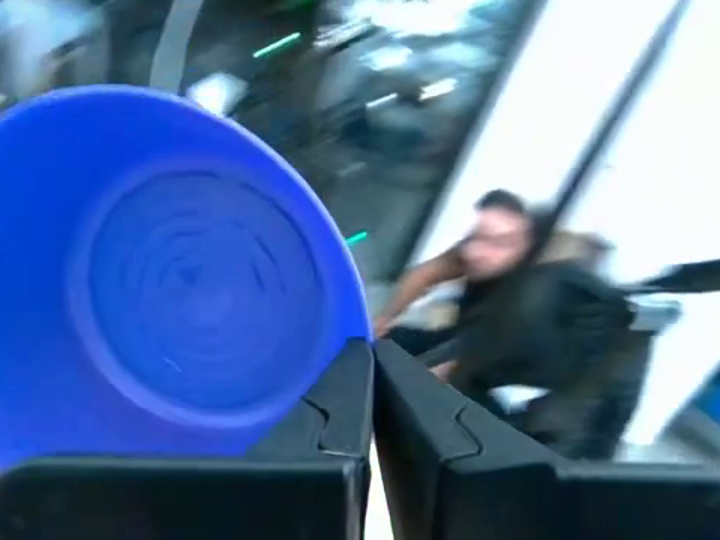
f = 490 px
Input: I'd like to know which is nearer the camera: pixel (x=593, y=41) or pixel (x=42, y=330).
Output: pixel (x=42, y=330)
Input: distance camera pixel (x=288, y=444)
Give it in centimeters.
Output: 6.0 centimeters
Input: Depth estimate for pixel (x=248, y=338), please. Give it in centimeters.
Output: 14.3 centimeters
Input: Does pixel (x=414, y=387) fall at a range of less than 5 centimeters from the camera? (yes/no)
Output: no
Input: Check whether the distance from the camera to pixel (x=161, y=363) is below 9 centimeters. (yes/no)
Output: no
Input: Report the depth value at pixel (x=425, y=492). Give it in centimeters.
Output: 6.6 centimeters
